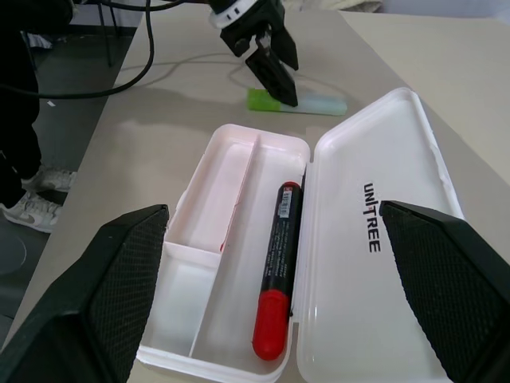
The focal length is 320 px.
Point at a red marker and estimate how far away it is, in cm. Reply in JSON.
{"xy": [272, 323], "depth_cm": 18.8}
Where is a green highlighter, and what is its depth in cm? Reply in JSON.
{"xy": [312, 104], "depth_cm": 37.3}
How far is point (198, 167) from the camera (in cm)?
27.1
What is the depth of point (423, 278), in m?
0.078
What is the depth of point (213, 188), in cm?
28.7
